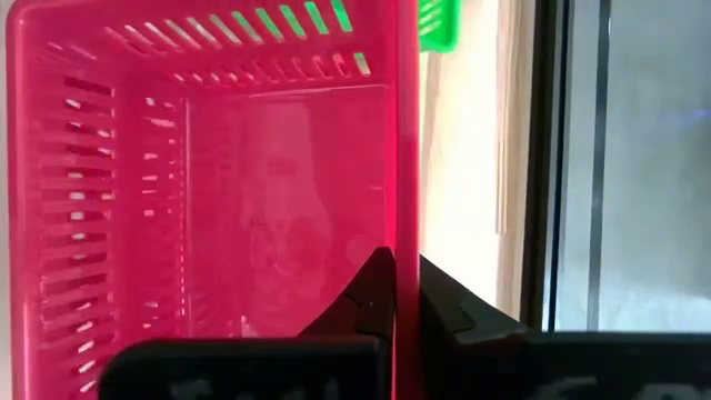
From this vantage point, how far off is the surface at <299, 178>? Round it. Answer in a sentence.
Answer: The surface at <299, 178> lies at roughly 7 in from the camera.
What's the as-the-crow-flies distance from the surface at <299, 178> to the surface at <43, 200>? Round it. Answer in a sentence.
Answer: The surface at <299, 178> and the surface at <43, 200> sit about 4 in from each other.
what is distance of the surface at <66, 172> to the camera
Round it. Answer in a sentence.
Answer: By my estimate, the surface at <66, 172> is 5 in from the camera.
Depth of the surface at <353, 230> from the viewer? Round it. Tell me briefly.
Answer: The depth at the surface at <353, 230> is 7 in.
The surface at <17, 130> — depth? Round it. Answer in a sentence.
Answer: The camera sees the surface at <17, 130> at a depth of 5 in.
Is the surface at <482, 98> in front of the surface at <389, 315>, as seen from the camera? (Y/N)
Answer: N
